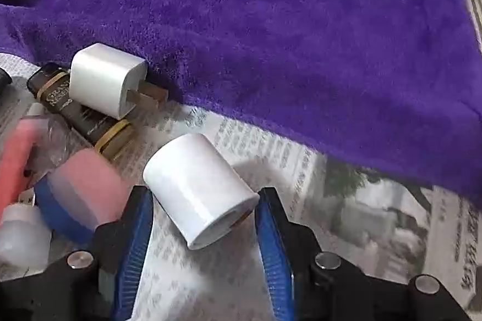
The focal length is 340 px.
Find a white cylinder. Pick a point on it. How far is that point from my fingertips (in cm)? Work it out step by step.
Where the fingertips would meet: at (207, 203), depth ≈ 12.9 cm
White cylinder: at (198, 189), depth ≈ 10.4 cm
Forward = object depth − fingertip depth = 10.4 − 12.9 = -2.5 cm
Right of the fingertips ≈ -0.3 cm
Down from the fingertips ≈ -1.2 cm
Distance = √(forward² + right² + down²) = √((-2.5)² + (-0.3)² + (-1.2)²) = 2.8 cm
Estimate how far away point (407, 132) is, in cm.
12.0
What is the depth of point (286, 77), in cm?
13.2
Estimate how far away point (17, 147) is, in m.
0.15
